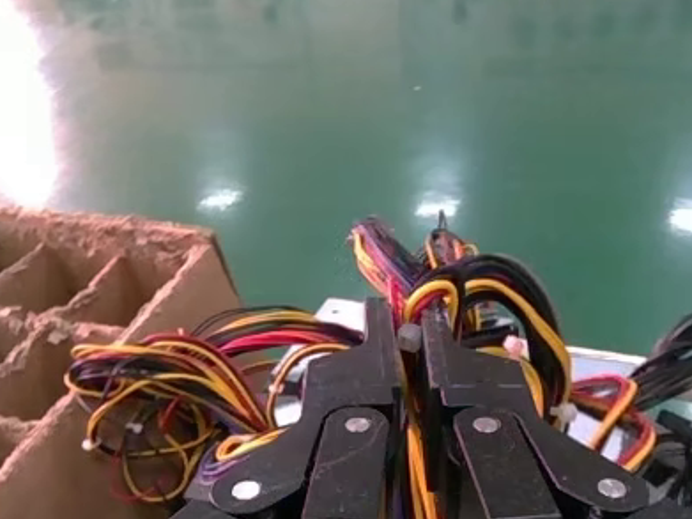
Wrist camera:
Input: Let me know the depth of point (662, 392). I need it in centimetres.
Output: 41.4
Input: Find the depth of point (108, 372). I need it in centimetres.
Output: 43.7
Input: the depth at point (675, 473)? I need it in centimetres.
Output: 51.8
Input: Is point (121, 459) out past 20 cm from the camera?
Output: Yes
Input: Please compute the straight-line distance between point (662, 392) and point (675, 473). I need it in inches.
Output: 5.5
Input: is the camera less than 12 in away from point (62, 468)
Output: No
